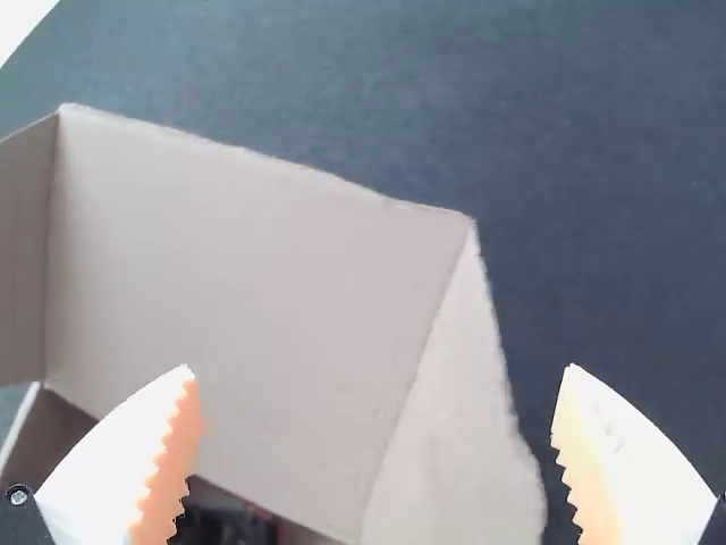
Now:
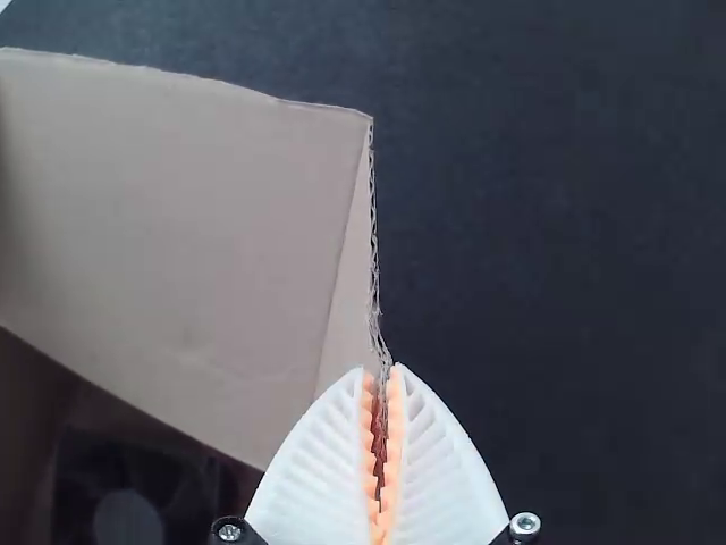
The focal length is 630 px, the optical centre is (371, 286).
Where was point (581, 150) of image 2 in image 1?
[614, 217]
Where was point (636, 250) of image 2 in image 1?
[664, 314]
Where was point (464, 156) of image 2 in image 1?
[506, 223]
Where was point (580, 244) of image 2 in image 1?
[613, 310]
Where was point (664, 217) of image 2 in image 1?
[689, 281]
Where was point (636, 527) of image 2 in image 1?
out of view
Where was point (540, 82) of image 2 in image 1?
[575, 147]
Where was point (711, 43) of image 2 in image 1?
out of view
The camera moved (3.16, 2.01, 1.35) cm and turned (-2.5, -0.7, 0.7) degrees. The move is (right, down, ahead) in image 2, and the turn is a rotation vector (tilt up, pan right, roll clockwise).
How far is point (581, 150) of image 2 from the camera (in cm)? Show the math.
In image 1: (614, 217)
Lens distortion: too large to triangulate
Estimated depth ≈ 35.0 cm
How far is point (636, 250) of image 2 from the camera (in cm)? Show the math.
In image 1: (664, 314)
Lens distortion: too large to triangulate
Estimated depth ≈ 32.3 cm
